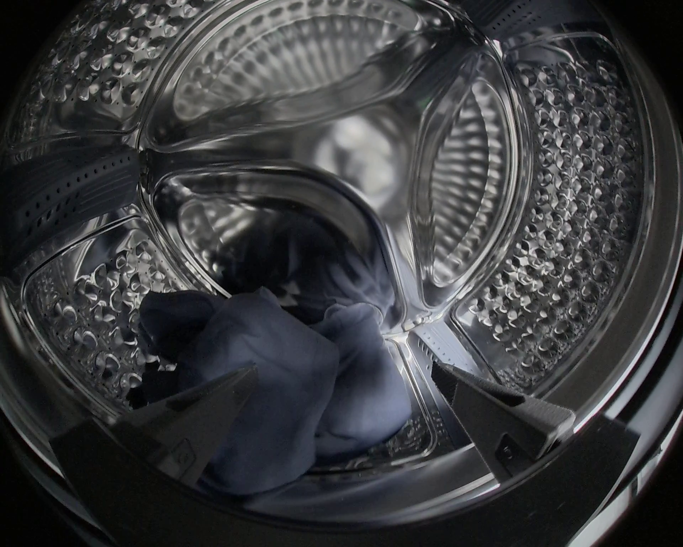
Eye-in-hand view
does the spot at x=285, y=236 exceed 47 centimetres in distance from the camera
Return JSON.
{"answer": false}
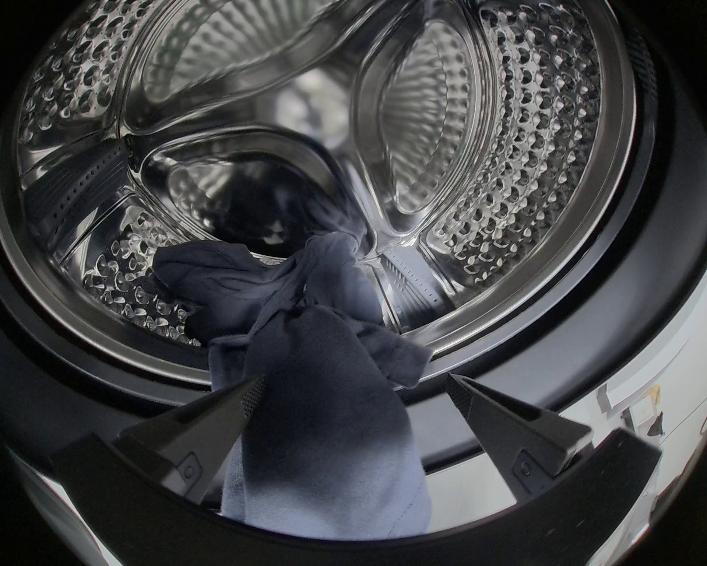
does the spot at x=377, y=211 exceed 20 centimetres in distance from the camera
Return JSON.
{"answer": true}
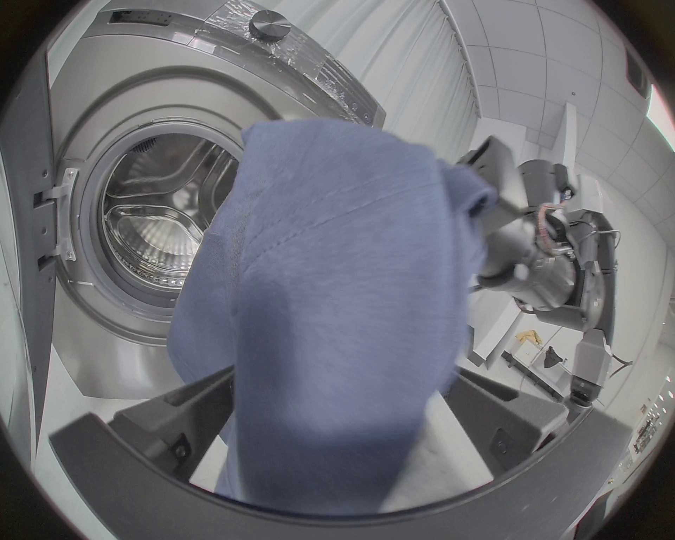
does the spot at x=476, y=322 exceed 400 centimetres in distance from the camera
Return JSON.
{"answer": false}
